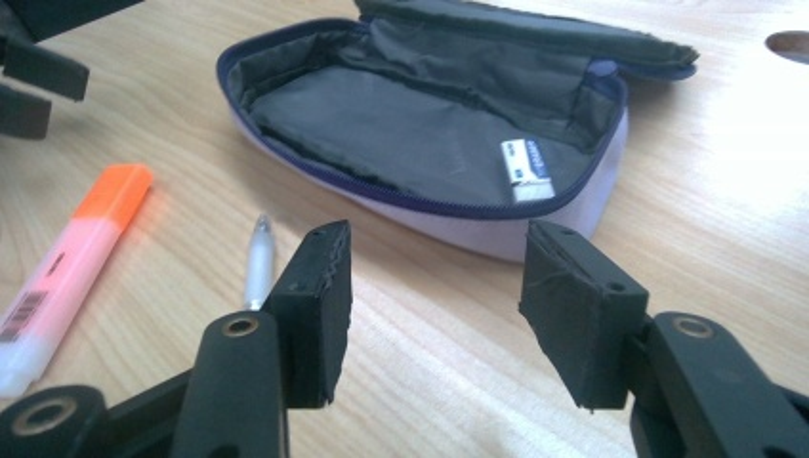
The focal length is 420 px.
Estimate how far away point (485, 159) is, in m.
0.22
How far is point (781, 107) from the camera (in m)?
0.24
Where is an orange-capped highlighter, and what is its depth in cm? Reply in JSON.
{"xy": [35, 321], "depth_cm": 16.7}
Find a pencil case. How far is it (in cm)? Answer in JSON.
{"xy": [439, 105], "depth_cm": 25.3}
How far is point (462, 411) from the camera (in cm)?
14.5
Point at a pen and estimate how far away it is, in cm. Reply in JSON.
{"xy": [262, 245], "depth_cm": 19.1}
